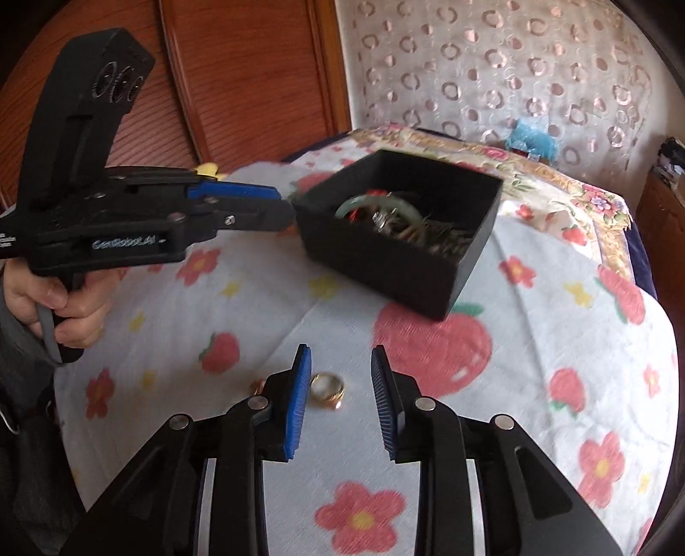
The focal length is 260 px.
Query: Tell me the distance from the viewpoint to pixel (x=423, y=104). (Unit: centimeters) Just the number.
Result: 156.4
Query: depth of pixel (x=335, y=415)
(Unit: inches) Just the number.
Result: 5.3
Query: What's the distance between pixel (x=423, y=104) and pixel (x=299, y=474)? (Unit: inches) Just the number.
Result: 85.4
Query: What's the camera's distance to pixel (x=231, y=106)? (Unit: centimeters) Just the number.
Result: 72.9
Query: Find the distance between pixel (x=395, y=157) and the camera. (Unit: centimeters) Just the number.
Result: 23.2
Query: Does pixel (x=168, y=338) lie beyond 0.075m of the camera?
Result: yes
